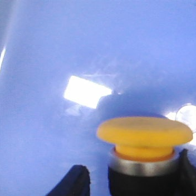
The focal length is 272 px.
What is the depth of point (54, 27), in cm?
14.4
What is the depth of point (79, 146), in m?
0.148
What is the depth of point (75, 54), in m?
0.145
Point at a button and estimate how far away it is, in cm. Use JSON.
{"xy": [143, 146], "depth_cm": 10.8}
